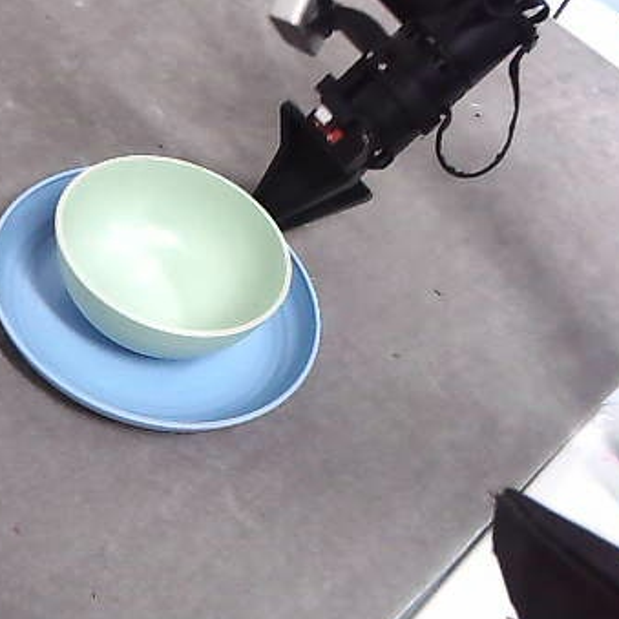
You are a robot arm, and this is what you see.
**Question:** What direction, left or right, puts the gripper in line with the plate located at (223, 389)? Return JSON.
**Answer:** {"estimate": "right"}

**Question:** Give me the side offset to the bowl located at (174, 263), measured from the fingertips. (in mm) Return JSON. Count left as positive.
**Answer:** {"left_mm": 12}

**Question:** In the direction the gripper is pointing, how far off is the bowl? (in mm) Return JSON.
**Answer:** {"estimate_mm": 400}

